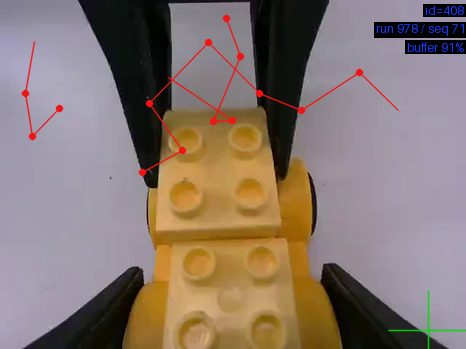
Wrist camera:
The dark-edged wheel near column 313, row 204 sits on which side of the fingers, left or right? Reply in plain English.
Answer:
To center on the dark-edged wheel near column 313, row 204, the arm must translate right.
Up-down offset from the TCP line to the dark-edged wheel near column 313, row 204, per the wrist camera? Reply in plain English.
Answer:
The TCP, moving up or down in the tool frame to center on the dark-edged wheel near column 313, row 204, needs to go 1.9 cm up.
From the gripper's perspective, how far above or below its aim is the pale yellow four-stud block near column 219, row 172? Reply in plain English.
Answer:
In the gripper frame, the pale yellow four-stud block near column 219, row 172's up/down displacement from the approach line is 3.9 cm up.
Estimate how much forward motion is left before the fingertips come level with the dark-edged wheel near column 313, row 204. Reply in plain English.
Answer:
Projected onto the approach axis, the distance from the fingertips to the dark-edged wheel near column 313, row 204 comes to 1.9 cm.
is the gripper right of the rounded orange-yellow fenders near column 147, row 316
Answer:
Yes
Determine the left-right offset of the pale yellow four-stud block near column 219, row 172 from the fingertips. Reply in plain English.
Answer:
The horizontal offset in the image from the tool tip to the pale yellow four-stud block near column 219, row 172 is 0.5 cm to the left.
